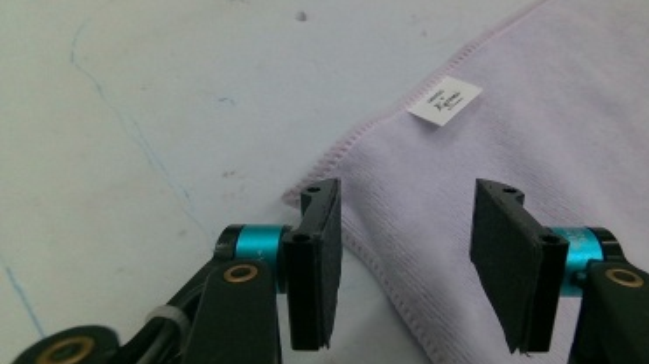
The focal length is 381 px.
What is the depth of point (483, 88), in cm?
16.8
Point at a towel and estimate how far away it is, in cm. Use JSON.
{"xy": [544, 140], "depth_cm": 15.8}
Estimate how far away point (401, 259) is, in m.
0.13
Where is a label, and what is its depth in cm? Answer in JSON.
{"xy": [446, 100], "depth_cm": 16.4}
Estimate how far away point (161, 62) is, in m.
0.16
